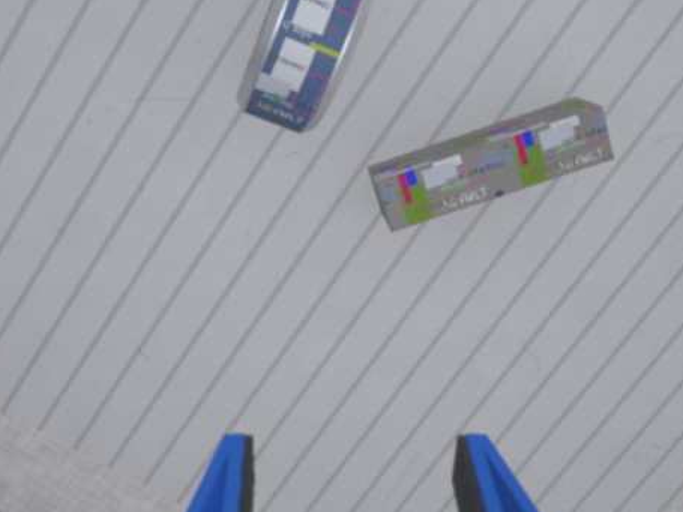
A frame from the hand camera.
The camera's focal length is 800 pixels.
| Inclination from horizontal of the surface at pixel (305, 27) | 0° |
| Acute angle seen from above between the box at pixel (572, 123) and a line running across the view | 18° |
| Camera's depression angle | 71° |
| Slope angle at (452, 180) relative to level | 0° |
